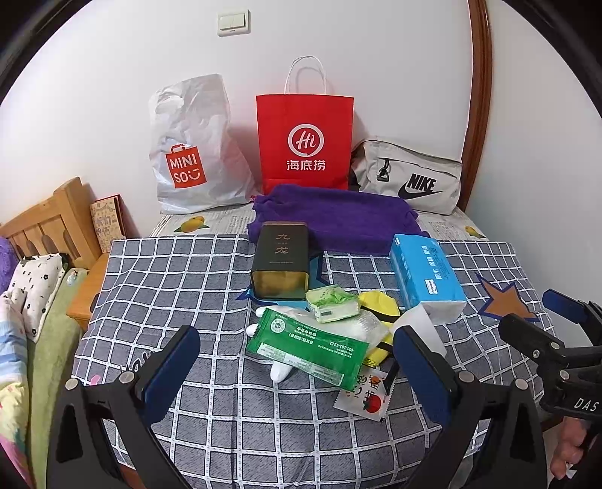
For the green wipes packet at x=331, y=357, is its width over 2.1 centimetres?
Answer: Yes.
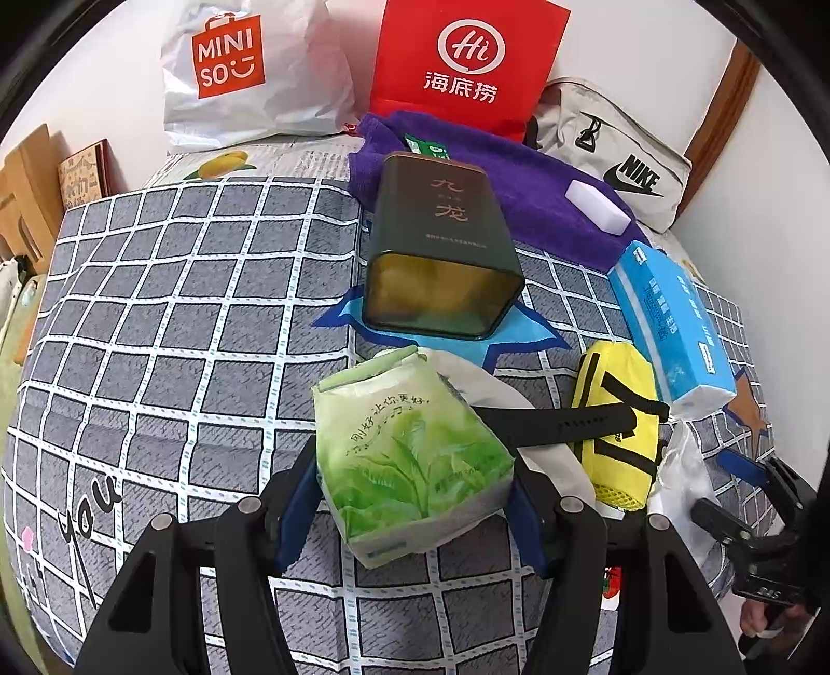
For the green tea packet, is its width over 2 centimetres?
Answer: Yes.
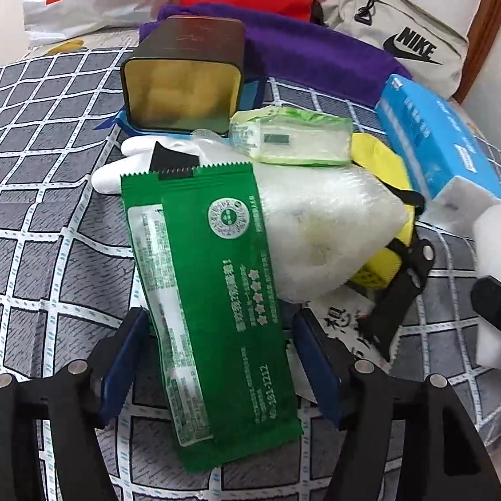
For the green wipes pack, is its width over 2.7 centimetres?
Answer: Yes.
